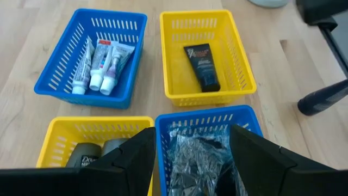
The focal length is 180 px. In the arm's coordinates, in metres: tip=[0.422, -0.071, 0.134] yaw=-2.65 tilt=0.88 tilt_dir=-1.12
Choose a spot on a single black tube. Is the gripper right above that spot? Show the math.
Single black tube: at (204, 68)
Where the gripper would land: (182, 158)
Offset right in the picture: about 0.041 m
Offset up in the picture: about 0.139 m
Picture right, in the arm's axes = (cos(yaw), sin(yaw)) = (cos(-2.65), sin(-2.65)) = (-0.882, -0.472)
Picture up, in the arm's axes = (-sin(yaw), cos(yaw)) = (0.472, -0.882)
Move = offset right * picture right + offset up * picture up = 0.041 * (-0.882, -0.472) + 0.139 * (0.472, -0.882) = (0.029, -0.142) m
New position = tip + move = (0.422, -0.071) + (0.029, -0.142) = (0.451, -0.213) m
Length of the move = sqrt(0.029^2 + (-0.142)^2) = 0.145 m
Lined up (within 0.02 m)? 0.145 >= 0.02, so no
